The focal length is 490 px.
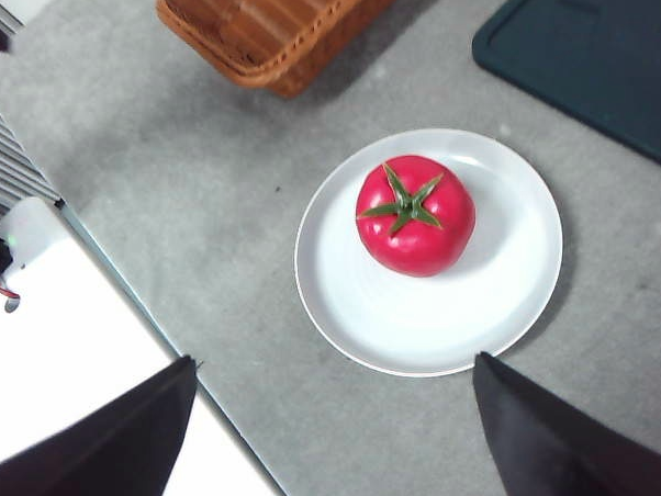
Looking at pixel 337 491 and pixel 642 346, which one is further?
pixel 337 491

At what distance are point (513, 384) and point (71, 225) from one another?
50.6 centimetres

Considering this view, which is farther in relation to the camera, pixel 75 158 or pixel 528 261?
pixel 75 158

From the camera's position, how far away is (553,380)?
0.302m

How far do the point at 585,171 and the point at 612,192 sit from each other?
0.074ft

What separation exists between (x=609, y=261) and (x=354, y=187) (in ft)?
0.612

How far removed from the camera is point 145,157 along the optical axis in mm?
497

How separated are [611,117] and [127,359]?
413mm

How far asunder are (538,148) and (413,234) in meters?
0.132

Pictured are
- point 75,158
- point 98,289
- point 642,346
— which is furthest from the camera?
point 75,158

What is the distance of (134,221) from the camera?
1.542ft

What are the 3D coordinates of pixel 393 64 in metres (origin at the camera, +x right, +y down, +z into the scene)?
(0.055, -0.161, 0.435)

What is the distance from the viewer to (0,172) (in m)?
1.424

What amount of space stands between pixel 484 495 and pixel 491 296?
0.121m

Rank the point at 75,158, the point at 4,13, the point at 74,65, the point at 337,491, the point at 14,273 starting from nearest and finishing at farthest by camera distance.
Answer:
the point at 337,491 < the point at 14,273 < the point at 75,158 < the point at 74,65 < the point at 4,13

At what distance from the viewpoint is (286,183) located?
16.82 inches

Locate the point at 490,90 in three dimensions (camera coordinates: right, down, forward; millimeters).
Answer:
(126, -124, 392)

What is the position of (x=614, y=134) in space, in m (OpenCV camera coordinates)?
(0.195, -0.078, 0.340)

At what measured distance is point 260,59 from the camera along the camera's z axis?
19.01 inches

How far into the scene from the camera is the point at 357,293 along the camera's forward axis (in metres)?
0.363

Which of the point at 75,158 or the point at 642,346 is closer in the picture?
the point at 642,346

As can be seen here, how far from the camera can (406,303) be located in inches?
13.69

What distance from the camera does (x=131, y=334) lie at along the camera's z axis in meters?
0.424
